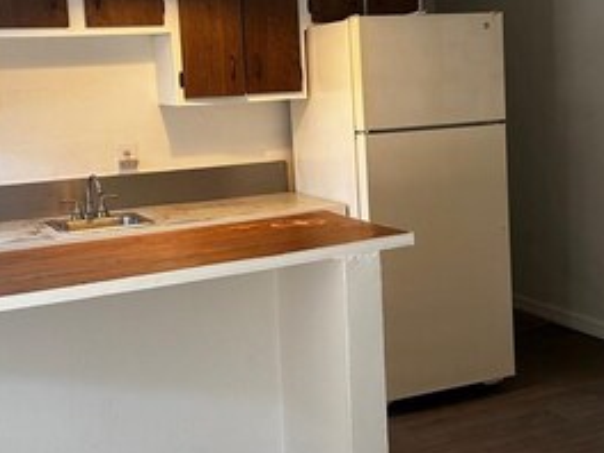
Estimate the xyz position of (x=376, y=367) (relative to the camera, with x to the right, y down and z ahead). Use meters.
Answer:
(0.21, 0.40, 2.90)

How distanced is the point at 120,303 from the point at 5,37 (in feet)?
5.12

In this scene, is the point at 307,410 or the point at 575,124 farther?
the point at 575,124

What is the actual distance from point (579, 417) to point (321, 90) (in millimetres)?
1750

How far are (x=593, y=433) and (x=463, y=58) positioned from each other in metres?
1.61

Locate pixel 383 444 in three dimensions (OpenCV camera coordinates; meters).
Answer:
(0.24, 0.63, 2.96)

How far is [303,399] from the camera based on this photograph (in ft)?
10.4

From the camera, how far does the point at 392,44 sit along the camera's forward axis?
13.5 ft

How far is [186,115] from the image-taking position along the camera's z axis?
15.1 ft

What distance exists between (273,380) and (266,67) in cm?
161

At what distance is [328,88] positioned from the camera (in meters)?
4.35

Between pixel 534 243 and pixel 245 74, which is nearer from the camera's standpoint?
pixel 245 74

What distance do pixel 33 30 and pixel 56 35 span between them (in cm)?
9

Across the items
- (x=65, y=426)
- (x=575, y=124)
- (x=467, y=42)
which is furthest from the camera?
(x=575, y=124)

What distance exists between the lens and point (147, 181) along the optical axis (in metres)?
4.55

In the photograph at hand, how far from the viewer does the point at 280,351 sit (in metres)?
3.27

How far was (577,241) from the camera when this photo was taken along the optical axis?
17.2 ft

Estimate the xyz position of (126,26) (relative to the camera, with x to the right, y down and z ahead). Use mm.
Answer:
(-707, -815, 4171)

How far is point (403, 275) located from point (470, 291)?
1.10ft

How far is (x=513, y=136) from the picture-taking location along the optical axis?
5649 millimetres

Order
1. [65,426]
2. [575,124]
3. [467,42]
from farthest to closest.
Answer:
[575,124], [467,42], [65,426]

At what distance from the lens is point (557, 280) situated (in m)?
5.45
